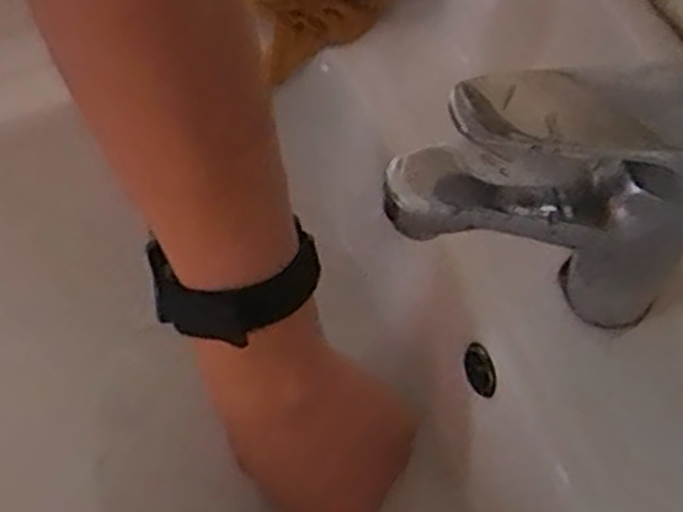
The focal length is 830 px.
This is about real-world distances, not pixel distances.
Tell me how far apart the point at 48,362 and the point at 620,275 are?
1.051 ft

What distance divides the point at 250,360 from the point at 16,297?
0.19 metres

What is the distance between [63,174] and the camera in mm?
497

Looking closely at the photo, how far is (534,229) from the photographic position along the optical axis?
0.995 feet

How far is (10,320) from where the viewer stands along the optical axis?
0.47m

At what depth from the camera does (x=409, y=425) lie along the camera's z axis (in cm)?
43.9

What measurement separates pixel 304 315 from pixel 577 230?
0.12 metres

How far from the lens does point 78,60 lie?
27.7cm

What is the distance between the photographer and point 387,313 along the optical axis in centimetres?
51.0

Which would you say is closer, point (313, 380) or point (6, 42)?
point (313, 380)

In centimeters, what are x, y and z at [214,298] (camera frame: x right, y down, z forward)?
(-5.0, 1.7, 32.9)

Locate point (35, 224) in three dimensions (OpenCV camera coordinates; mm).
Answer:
(-182, -19, 491)

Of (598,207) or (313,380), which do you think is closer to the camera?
(598,207)

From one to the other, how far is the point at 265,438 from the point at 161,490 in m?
0.12

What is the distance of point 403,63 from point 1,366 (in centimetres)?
28.8

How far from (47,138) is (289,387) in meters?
0.24

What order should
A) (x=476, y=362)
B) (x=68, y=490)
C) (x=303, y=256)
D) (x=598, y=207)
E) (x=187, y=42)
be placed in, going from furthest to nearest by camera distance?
(x=68, y=490) → (x=476, y=362) → (x=303, y=256) → (x=598, y=207) → (x=187, y=42)

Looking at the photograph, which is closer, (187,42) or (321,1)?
(187,42)

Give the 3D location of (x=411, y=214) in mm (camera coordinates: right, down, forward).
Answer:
(24, -14, 287)

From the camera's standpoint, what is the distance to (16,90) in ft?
1.59

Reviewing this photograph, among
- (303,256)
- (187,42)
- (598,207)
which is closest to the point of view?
(187,42)

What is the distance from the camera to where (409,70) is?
0.48 meters

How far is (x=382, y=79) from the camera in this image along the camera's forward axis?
19.17 inches
